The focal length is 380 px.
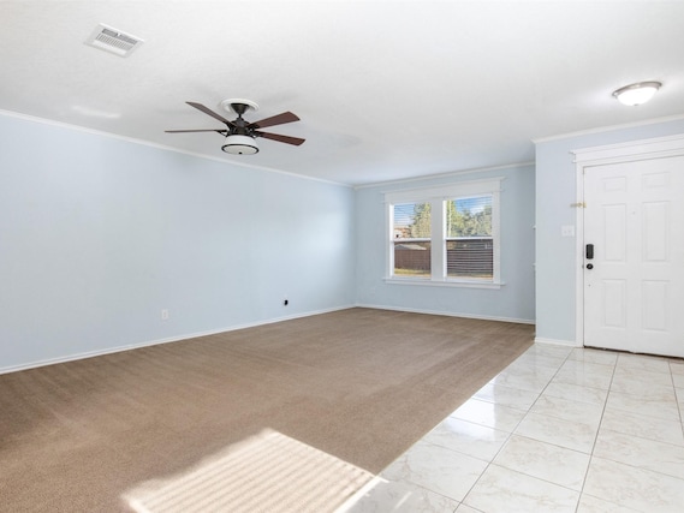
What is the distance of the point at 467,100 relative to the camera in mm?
3353

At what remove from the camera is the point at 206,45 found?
7.92 ft

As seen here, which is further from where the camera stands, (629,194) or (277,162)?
(277,162)

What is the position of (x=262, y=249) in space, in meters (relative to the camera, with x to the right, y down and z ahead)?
(-1.25, -0.11, 5.91)

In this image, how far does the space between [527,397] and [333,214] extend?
4.96m

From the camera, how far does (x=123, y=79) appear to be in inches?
114

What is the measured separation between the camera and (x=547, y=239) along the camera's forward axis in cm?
451

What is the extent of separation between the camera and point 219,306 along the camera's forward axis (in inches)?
210

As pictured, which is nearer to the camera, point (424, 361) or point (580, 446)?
point (580, 446)

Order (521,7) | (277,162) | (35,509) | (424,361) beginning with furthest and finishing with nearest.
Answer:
(277,162)
(424,361)
(521,7)
(35,509)

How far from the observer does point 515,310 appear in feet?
19.4

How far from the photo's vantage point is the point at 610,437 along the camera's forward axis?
2.28 meters

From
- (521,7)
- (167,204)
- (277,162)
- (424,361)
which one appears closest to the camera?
(521,7)

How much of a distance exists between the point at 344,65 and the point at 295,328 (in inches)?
152

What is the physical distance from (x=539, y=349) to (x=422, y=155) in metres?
2.87

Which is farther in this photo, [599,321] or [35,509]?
[599,321]

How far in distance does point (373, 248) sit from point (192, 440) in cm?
560

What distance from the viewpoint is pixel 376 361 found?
12.9 ft

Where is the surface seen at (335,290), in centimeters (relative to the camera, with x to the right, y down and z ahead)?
(-12, 65, 729)

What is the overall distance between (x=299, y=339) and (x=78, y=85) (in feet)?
11.4

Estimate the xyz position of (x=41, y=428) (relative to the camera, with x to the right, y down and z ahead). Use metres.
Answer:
(-1.97, 1.13, 2.45)

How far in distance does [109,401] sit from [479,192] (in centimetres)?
566

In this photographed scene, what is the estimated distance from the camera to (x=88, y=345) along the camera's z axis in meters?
4.07
